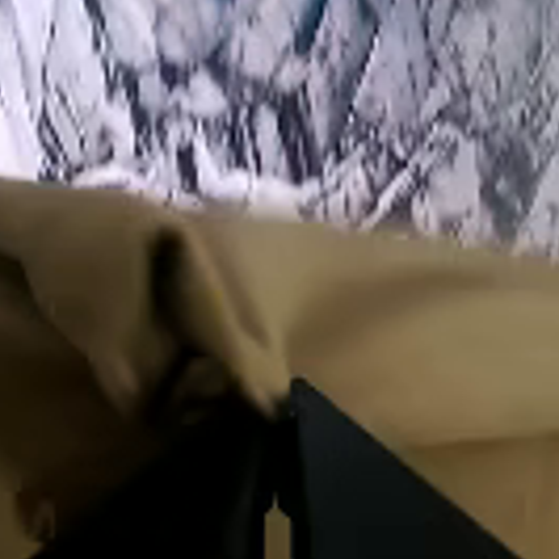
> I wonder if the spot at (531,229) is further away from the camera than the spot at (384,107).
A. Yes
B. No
A. Yes
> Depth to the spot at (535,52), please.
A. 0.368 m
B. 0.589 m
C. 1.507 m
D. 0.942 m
B. 0.589 m
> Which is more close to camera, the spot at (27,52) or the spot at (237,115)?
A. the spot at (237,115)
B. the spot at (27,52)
B. the spot at (27,52)
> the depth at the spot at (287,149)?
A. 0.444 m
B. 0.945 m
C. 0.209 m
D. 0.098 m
A. 0.444 m
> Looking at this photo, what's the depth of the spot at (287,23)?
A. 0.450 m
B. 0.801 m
A. 0.450 m
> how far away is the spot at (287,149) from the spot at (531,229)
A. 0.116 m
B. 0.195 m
B. 0.195 m
